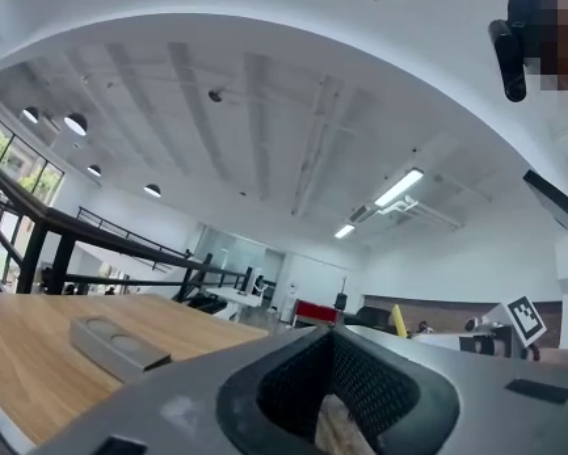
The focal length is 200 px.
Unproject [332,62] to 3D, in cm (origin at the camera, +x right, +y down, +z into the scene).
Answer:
(20.8, -85.1, 82.3)

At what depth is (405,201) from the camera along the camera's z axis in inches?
107.75

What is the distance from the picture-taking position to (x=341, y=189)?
4.386 m

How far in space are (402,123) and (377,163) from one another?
3.180 ft

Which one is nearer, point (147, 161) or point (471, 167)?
point (471, 167)

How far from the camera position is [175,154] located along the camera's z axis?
5575mm

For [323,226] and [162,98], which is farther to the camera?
[323,226]

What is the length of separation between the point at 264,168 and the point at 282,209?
5.335 feet

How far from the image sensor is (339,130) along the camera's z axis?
2.866m

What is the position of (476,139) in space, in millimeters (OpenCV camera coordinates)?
(1115, -548, 777)

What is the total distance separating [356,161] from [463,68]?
8.337ft

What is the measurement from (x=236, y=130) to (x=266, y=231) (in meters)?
3.025

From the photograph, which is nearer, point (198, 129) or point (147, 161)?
point (198, 129)

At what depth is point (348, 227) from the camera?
477.6 cm

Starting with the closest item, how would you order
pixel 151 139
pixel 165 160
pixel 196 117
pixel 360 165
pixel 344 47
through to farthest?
pixel 344 47
pixel 360 165
pixel 196 117
pixel 151 139
pixel 165 160

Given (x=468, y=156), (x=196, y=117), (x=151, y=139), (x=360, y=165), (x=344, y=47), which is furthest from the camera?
(x=151, y=139)

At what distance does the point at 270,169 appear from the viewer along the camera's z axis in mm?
4899

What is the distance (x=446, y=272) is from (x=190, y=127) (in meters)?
6.205

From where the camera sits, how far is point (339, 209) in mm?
5254

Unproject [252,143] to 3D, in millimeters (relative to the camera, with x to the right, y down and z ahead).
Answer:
(-675, -1695, 3926)

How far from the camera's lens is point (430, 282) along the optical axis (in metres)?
3.052

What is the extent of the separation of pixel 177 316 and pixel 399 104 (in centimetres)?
166.2

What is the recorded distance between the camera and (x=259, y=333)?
3.786 ft
